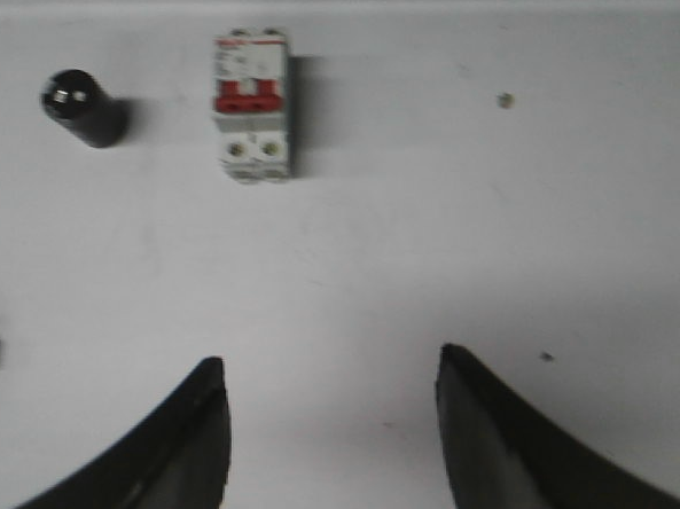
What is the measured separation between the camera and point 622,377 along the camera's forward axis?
328 millimetres

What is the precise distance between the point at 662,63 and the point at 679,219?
9.9cm

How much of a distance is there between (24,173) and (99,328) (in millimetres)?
104

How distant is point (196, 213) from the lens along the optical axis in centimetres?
33.4

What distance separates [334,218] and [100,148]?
0.479 ft

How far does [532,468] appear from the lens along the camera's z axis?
0.238ft

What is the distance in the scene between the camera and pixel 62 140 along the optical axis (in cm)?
33.6

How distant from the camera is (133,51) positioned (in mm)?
344

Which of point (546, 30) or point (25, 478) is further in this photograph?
point (546, 30)

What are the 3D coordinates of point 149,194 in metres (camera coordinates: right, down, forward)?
(-0.113, -0.036, 0.334)

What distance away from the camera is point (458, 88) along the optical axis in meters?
0.350

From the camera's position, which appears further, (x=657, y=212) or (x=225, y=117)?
(x=657, y=212)

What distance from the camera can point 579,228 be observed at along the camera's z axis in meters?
0.339

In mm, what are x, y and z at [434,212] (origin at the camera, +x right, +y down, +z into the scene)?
(56, -25, 338)

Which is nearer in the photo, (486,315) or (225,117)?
(225,117)

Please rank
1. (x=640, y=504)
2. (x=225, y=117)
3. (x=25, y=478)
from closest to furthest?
(x=640, y=504) < (x=225, y=117) < (x=25, y=478)

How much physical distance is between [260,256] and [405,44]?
0.526ft

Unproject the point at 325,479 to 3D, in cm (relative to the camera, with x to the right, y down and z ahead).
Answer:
(-0.8, 12.4, 31.5)

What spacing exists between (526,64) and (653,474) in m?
0.248

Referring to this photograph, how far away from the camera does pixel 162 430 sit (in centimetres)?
8.4

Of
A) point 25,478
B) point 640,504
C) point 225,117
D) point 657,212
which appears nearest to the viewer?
point 640,504

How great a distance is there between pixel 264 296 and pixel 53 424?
0.135m

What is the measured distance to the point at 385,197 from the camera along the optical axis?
1.111 feet
